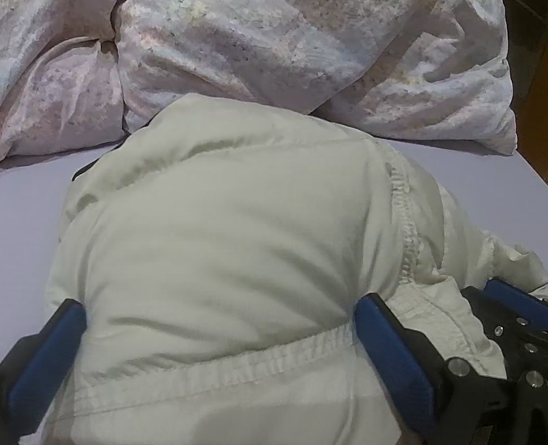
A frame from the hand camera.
**Question:** Give the 3D distance separating the pale grey-green puffer jacket @ [225, 239] and the spot at [119, 0].
**Answer:** Close to 311 mm.

**Question:** From the viewpoint of this shot, is the spot at [156, 20] under 100 mm away? Reply YES or NO.
**Answer:** NO

**Question:** Given the pale grey-green puffer jacket @ [225, 239] and the crumpled floral duvet @ [172, 4], return the one farther from the camera.
**Answer:** I think the crumpled floral duvet.

